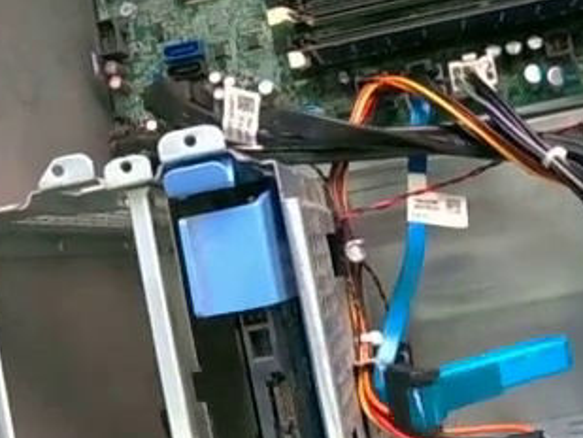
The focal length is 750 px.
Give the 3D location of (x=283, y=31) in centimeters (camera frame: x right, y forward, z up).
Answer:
(-0.2, 32.8, 8.1)

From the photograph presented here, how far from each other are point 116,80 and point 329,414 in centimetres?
20.2

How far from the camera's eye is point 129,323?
12.97 inches

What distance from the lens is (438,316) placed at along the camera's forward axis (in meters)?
0.337

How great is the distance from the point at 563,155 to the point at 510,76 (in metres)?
0.068

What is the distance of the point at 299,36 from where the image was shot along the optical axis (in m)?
0.320

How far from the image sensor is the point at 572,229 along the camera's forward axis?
32.6 cm

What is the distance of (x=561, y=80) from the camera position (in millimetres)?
306

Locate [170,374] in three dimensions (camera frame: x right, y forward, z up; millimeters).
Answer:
(-31, 199, -40)

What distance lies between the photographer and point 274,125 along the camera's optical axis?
267 mm

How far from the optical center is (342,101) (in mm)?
331

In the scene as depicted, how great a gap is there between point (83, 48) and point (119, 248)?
0.289ft

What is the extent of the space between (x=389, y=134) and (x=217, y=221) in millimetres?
97

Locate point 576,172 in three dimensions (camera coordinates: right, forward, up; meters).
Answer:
(0.101, 0.254, 0.016)

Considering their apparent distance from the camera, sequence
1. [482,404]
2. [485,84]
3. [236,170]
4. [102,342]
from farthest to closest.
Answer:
[482,404] → [102,342] → [485,84] → [236,170]

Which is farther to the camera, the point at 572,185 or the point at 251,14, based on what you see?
the point at 251,14

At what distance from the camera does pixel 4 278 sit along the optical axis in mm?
250

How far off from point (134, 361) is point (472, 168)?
163 mm

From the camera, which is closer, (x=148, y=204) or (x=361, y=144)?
(x=148, y=204)

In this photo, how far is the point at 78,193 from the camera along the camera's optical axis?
21.5 cm

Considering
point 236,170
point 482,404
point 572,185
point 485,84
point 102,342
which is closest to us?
point 236,170

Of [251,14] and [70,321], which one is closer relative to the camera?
[70,321]

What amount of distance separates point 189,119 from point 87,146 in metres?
0.058
